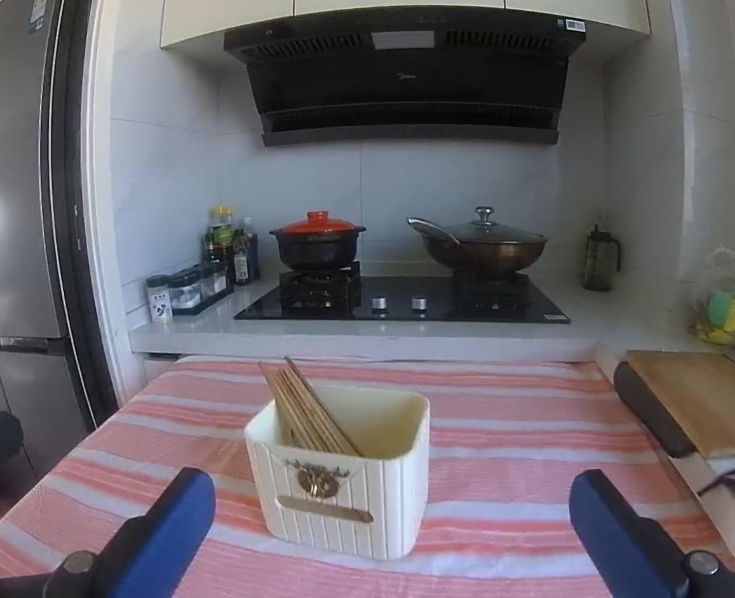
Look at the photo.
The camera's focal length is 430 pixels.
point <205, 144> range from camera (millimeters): 1247
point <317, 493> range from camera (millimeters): 351
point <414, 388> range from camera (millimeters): 707
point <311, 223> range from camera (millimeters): 1073
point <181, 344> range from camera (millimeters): 882
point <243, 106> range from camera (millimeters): 1303
